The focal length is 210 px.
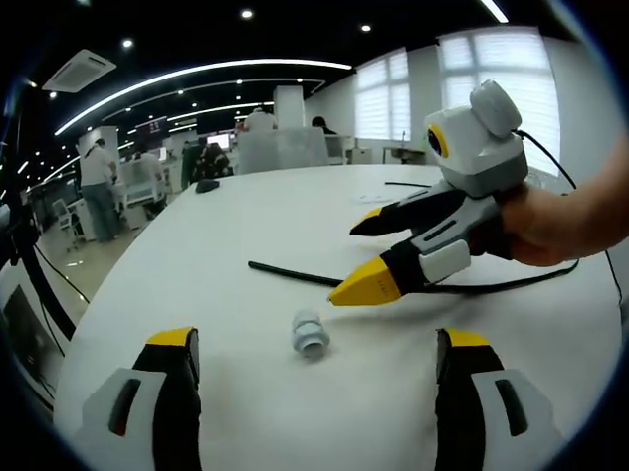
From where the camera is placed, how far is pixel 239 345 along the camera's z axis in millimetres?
129

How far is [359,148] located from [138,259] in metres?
4.014

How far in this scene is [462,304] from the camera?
0.487 feet

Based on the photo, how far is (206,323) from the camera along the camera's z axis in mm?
145

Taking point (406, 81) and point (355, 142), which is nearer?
point (406, 81)

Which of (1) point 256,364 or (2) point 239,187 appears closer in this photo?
(1) point 256,364

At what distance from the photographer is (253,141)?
0.961 metres

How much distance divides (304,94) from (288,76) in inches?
59.36

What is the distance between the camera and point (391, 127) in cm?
345.9

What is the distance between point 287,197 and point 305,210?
10.9 cm

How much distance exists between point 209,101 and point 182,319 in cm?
707.1

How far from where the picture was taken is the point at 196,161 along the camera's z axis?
216.8 cm

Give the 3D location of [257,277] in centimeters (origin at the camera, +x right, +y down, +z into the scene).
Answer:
(-5.8, 4.3, 20.4)

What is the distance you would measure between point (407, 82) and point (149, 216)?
15.601 ft

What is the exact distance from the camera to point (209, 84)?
12.774ft

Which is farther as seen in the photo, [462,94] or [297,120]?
[297,120]

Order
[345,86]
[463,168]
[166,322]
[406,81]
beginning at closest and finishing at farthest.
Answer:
[463,168] → [166,322] → [406,81] → [345,86]

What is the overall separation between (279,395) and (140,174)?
3.342 m

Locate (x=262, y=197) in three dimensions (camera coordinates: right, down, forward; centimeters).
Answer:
(-12.6, -9.3, 49.3)

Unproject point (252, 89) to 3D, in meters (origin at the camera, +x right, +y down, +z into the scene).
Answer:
(-1.920, -4.474, 5.140)

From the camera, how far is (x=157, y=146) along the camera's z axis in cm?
275.7

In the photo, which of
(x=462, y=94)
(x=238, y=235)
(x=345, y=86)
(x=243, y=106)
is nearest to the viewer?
(x=238, y=235)

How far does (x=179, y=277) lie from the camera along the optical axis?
20.1cm
